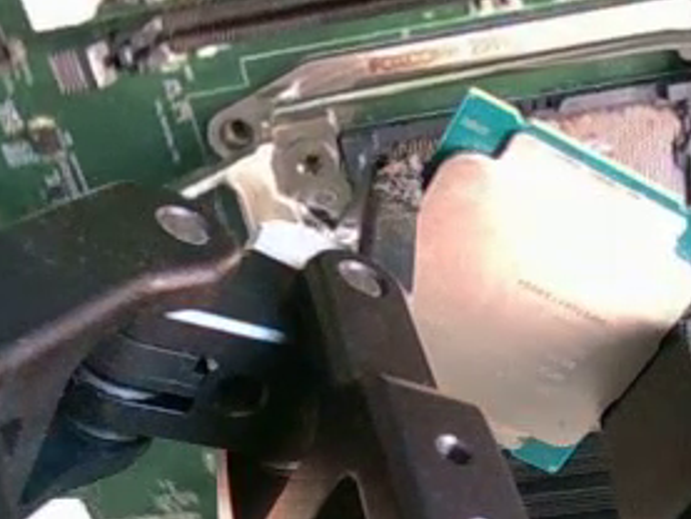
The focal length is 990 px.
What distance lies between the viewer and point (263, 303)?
11.1cm

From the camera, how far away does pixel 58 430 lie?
4.03 inches

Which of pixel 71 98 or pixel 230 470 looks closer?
pixel 230 470

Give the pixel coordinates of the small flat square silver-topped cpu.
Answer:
[570, 260]

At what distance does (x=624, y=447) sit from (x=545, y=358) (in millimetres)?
18

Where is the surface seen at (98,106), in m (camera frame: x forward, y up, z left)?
(0.172, 0.025, 0.040)

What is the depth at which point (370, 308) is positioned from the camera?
0.107 m

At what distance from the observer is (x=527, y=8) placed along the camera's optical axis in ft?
0.510

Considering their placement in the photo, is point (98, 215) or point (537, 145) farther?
point (537, 145)

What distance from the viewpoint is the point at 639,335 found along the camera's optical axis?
14.6cm

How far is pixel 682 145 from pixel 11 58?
11.0cm

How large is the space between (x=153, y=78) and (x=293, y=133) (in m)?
0.025

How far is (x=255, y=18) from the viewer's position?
6.22 inches

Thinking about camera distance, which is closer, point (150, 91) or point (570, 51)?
point (570, 51)

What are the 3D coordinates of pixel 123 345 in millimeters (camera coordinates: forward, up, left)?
(103, -9, 22)

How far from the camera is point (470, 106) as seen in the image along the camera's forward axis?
0.136 metres

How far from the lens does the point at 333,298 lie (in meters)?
0.107

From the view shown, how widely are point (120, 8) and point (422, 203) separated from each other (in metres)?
0.056
